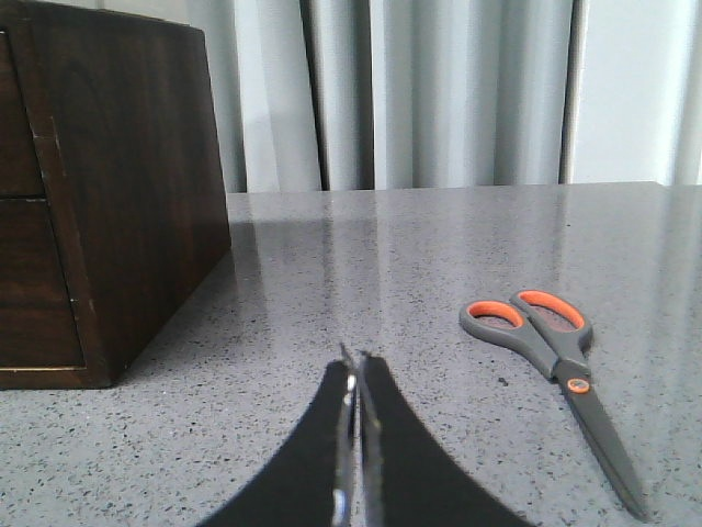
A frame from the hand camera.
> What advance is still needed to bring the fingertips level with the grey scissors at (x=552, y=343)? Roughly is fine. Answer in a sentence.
The forward offset of the grey scissors at (x=552, y=343) from the gripper's fingertips along the tool axis is 18 cm.
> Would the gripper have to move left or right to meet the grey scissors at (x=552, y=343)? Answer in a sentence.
In this image, the grey scissors at (x=552, y=343) sit on the gripper's right.
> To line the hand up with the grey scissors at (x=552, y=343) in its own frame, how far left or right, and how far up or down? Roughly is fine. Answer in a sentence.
The in-plane displacement from the gripper axis to the grey scissors at (x=552, y=343) amounts to 12 cm right and 9 cm down.
